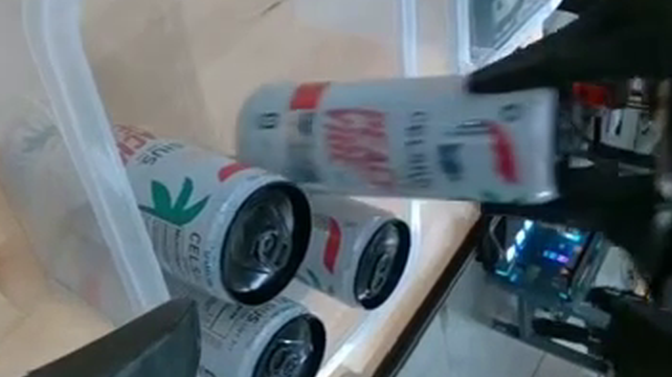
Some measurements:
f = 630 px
### To end up at the pale soda can located at x=403, y=136, should the far-edge can located at x=224, y=211 be nudged left or right?
Options: right | left
right

### To drag the pale soda can located at x=403, y=136 across to the far-edge can located at x=224, y=211, does it go up or down in the image?
Options: down | up
down

### Looking at this image, is the pale soda can located at x=403, y=136 narrow enough for a gripper whose fingers open to 1 inch?
Options: Yes | No
No

